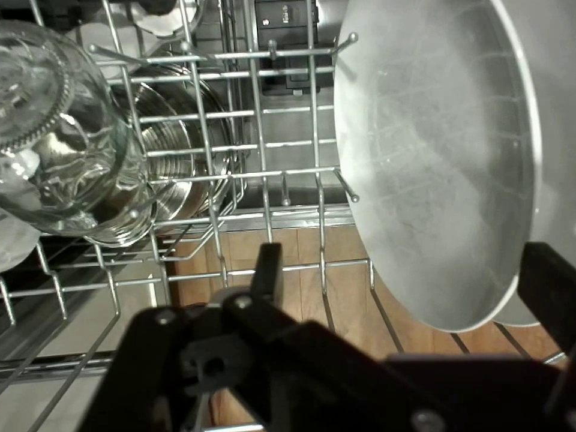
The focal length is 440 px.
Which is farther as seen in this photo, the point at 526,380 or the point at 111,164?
the point at 111,164

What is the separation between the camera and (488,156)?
0.589ft

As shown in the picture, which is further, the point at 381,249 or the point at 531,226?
the point at 381,249

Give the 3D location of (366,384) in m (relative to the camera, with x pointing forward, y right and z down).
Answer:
(0.078, 0.014, 0.030)

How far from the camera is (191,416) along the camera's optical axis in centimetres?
11.0

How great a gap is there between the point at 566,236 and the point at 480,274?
1.58 inches

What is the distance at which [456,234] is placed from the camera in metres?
0.216

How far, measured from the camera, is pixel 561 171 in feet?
0.532

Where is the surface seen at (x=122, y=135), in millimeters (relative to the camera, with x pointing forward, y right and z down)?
(224, -81, -40)

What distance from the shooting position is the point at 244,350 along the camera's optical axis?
0.113 m

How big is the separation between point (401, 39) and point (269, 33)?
51.0 cm

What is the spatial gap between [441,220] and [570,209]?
2.86 inches

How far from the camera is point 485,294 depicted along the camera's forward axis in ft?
0.613

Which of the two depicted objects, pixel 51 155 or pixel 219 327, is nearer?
pixel 219 327

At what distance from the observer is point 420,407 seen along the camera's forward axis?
71 millimetres

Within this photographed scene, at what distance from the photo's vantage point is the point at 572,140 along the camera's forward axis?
15.6cm

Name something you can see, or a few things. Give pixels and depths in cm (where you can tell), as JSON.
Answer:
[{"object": "glass jar", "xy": [26, 120]}, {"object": "dishwasher rack", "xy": [312, 53], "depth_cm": 29.8}]
